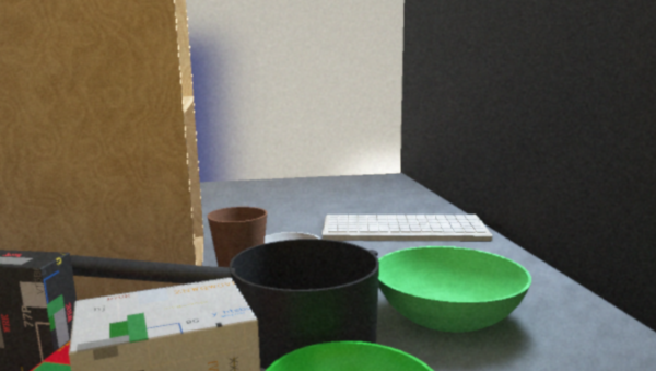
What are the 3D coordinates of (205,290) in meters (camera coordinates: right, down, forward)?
(-0.077, 0.066, 0.329)

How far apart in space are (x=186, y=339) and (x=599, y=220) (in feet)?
2.07

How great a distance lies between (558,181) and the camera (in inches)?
32.46

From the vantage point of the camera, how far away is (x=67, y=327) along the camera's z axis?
0.42 m

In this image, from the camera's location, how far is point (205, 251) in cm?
93.3

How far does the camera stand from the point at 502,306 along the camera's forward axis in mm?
590

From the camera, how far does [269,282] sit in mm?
681

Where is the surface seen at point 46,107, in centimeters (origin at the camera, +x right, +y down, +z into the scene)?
(-32.5, -9.0, 60.6)

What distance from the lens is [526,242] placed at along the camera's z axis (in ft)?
3.02

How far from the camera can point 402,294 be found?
604 mm

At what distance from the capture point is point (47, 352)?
1.322 feet

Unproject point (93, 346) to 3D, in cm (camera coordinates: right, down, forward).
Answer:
(-11.8, 8.1, 26.0)

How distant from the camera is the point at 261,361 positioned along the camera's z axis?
55.8 cm
